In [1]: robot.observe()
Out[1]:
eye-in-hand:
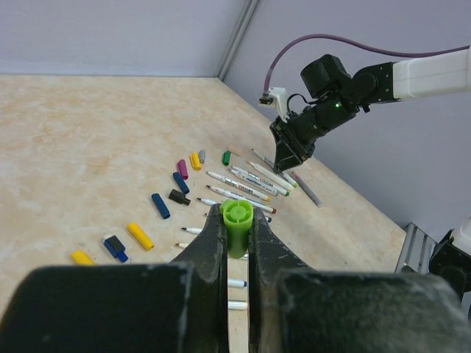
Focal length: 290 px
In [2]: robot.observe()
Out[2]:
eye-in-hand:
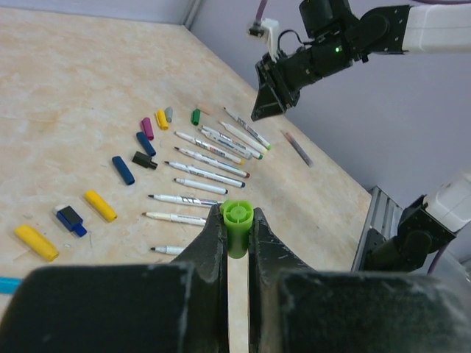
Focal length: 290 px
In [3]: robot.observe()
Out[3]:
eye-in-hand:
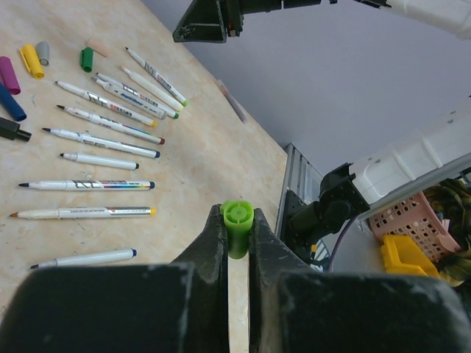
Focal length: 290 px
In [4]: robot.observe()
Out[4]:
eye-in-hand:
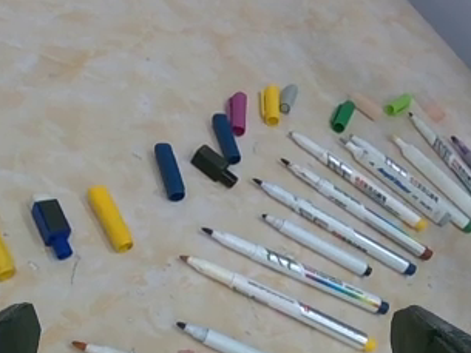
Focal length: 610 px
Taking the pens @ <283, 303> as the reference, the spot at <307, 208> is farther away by 7.2 cm.
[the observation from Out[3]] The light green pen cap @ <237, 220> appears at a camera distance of 11.9 cm.
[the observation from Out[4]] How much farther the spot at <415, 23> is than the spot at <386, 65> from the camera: 12.4 cm.
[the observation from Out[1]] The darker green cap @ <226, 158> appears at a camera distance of 58.6 cm.
